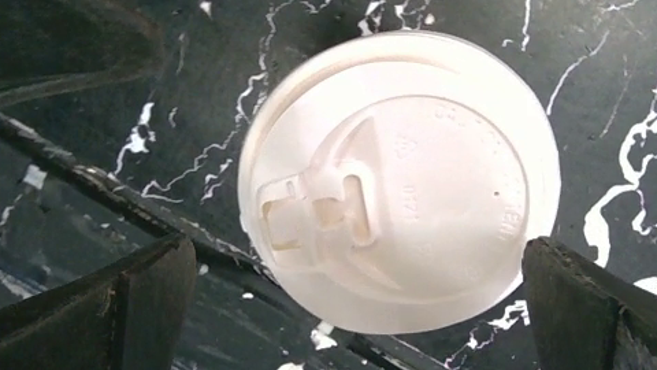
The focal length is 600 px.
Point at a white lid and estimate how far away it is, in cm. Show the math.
Pixel: (403, 185)
Edges: (238, 182), (559, 182)
Span in the image = 559 − 238 = 321 px
Actual span ≈ 8.4 cm
Distance from the camera = focal length × actual span ÷ span in the image = 600 × 8.4 ÷ 321 = 15.7 cm
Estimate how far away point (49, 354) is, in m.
0.085
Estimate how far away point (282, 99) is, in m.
0.151
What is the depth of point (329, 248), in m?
0.158
